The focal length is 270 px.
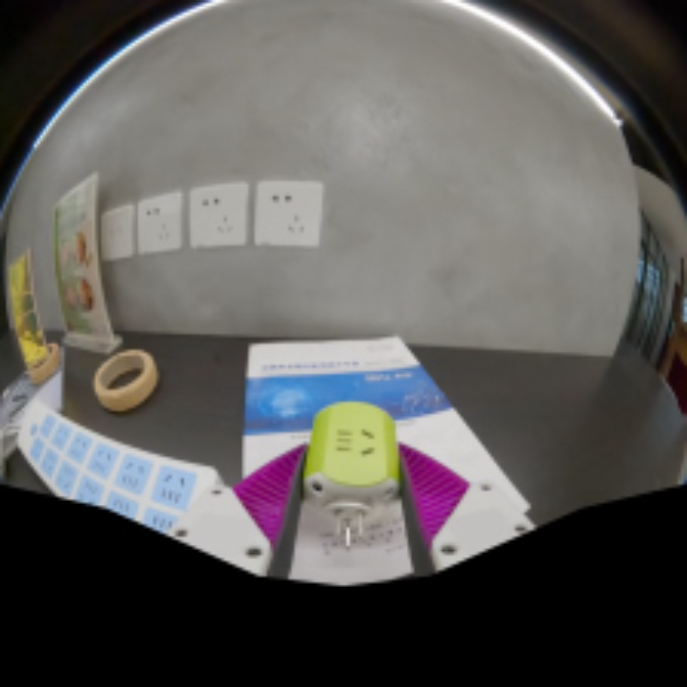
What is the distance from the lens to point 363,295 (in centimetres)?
38.5

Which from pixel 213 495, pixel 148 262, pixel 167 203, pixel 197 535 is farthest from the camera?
pixel 148 262

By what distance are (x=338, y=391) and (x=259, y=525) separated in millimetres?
211

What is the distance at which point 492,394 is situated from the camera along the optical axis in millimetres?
330

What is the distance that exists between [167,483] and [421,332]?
0.396 m

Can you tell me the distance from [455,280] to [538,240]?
0.188 m

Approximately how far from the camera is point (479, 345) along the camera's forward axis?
44.1 cm

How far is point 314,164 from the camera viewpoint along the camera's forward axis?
289mm

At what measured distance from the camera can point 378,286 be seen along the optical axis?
14.91 inches

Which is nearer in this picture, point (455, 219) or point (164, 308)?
point (455, 219)

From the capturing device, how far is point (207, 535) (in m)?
0.063

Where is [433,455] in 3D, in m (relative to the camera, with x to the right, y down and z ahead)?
(0.080, 0.100, 0.215)

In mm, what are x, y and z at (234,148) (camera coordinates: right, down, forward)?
(-146, -260, 265)

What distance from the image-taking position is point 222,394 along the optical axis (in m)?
0.287

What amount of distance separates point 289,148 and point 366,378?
1.018 ft

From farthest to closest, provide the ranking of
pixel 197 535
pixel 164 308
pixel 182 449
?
pixel 164 308, pixel 182 449, pixel 197 535

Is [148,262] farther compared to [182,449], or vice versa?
[148,262]

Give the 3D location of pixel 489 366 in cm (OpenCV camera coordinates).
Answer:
(23.7, 3.9, 39.3)

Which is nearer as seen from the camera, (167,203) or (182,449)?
(182,449)

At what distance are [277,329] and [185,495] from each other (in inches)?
11.45

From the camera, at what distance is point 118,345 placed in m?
0.339

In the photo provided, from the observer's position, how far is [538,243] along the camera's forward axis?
0.350m

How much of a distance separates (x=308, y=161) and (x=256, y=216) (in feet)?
0.331
